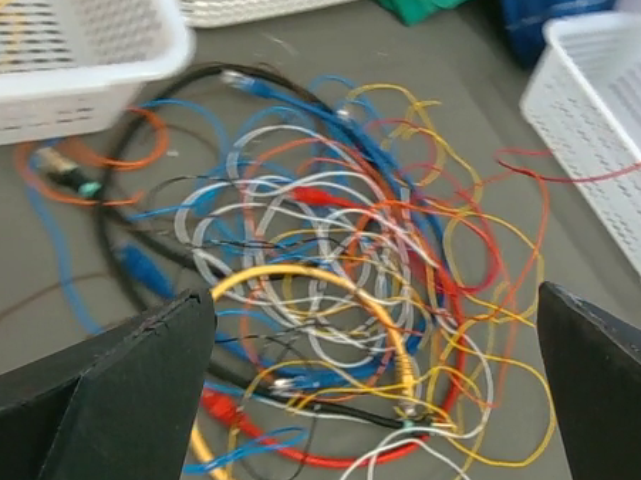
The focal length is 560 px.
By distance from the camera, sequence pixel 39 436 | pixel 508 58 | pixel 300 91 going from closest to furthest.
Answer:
pixel 39 436 → pixel 300 91 → pixel 508 58

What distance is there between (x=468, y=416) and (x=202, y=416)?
0.20 metres

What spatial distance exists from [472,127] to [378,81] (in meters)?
0.12

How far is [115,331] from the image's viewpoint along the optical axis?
114 millimetres

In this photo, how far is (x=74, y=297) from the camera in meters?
0.36

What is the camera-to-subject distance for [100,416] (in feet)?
0.31

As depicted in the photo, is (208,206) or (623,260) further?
(623,260)

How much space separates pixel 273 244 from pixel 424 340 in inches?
5.51

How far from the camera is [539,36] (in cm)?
65.4

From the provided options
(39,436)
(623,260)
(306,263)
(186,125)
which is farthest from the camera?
(623,260)

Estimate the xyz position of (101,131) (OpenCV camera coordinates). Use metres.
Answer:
(-0.161, -0.081, 0.422)

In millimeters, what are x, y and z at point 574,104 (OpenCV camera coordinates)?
(270, -144, 562)

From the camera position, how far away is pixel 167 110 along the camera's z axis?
457 millimetres

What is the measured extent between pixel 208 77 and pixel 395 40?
241 millimetres

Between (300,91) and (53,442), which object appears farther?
(300,91)

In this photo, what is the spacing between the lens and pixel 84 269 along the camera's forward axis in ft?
1.23

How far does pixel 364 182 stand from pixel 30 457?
1.434 feet

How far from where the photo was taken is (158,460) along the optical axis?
117 millimetres

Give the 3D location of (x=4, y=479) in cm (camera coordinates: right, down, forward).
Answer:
(-3.8, 2.9, 7.1)

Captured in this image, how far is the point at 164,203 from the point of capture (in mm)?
416

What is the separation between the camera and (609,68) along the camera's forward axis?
72.0 cm

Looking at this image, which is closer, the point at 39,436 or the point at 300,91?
the point at 39,436

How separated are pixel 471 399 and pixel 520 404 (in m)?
0.05
